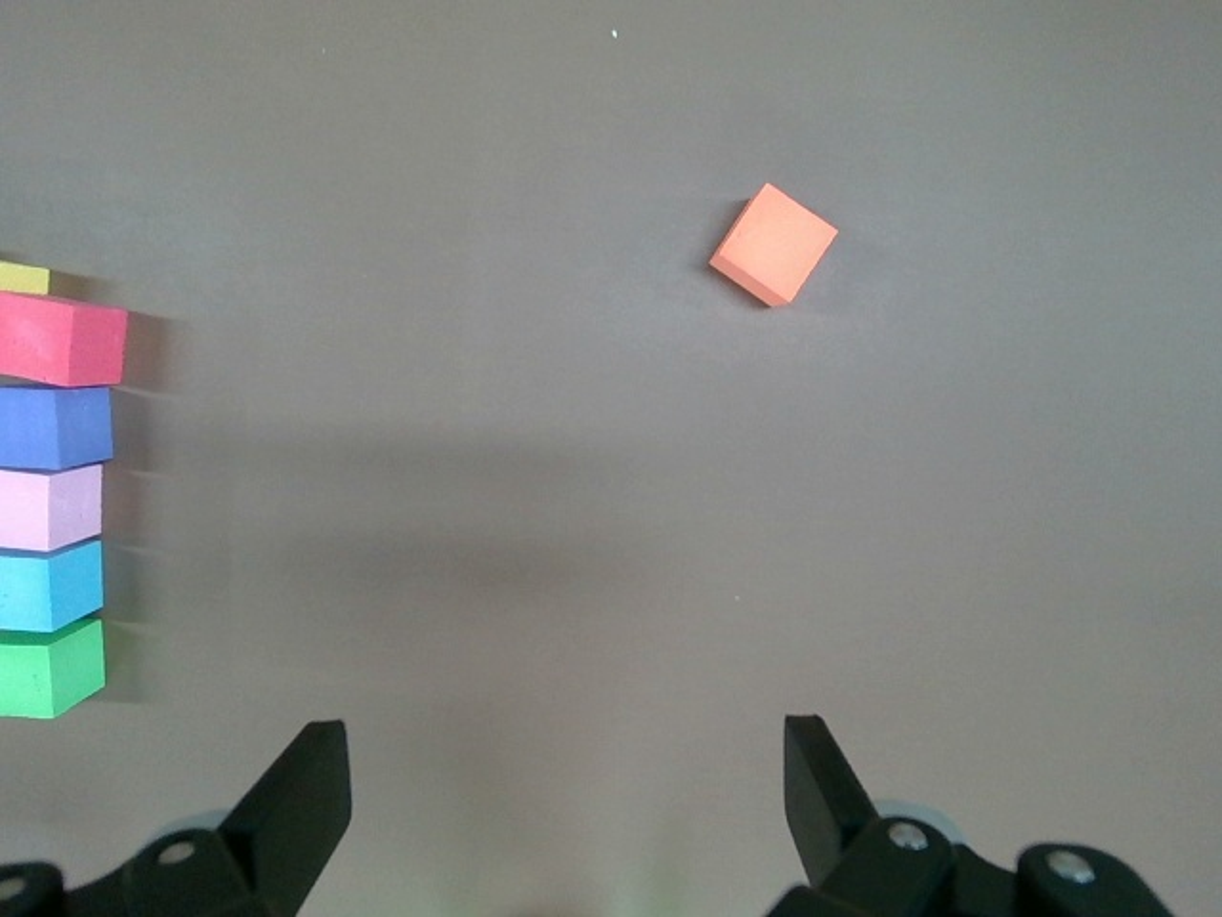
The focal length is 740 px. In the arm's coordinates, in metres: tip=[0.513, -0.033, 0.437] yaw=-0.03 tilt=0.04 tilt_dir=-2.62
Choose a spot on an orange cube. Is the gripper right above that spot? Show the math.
Orange cube: at (778, 239)
Spot straight below the gripper: (616, 459)
Gap right in the picture ≈ 0.116 m
Gap up in the picture ≈ 0.164 m
Picture right, in the arm's axes = (cos(yaw), sin(yaw)) = (cos(-0.03), sin(-0.03)) = (1.000, -0.030)
Picture up, in the arm's axes = (-sin(yaw), cos(yaw)) = (0.030, 1.000)
Move = gap right × picture right + gap up × picture up = 0.116 × (1.000, -0.030) + 0.164 × (0.030, 1.000) = (0.121, 0.161) m
Goal = tip + move = (0.513, -0.033) + (0.121, 0.161) = (0.634, 0.128) m
Length of the move = √(0.121² + 0.161²) = 0.201 m
Lined up (within 0.02 m)? 0.201 ≥ 0.02, so no
